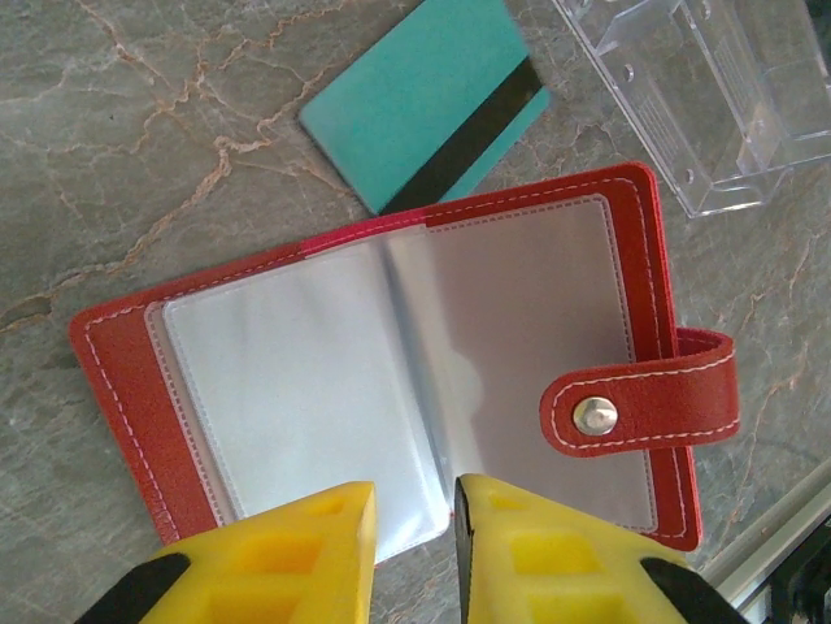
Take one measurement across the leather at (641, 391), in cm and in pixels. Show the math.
Actual size ≈ 4.2 cm
Edges: (542, 403), (737, 380)
Apparent size = √((737 - 542)² + (403 - 380)²) = 196 px
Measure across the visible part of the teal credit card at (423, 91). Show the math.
Actual size ≈ 5.4 cm
Edges: (380, 41), (490, 168)
Apparent size = √((490 - 380)² + (168 - 41)²) = 168 px
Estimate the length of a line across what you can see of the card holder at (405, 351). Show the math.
Actual size ≈ 14.0 cm
Edges: (133, 469), (729, 341)
Apparent size = √((729 - 133)² + (469 - 341)²) = 610 px
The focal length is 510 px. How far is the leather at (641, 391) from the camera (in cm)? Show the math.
Depth = focal length · actual size / apparent size = 510 · 4.2 / 196 = 10.9 cm
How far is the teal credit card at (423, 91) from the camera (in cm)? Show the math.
Depth = focal length · actual size / apparent size = 510 · 5.4 / 168 = 16.4 cm
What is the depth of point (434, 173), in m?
0.164
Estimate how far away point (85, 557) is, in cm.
12.2
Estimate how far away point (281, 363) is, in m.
0.132
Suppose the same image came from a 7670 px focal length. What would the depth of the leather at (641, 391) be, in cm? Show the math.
Depth = focal length · actual size / apparent size = 7670 · 4.2 / 196 = 164.4 cm
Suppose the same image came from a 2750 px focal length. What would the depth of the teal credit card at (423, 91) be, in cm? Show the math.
Depth = focal length · actual size / apparent size = 2750 · 5.4 / 168 = 88.4 cm
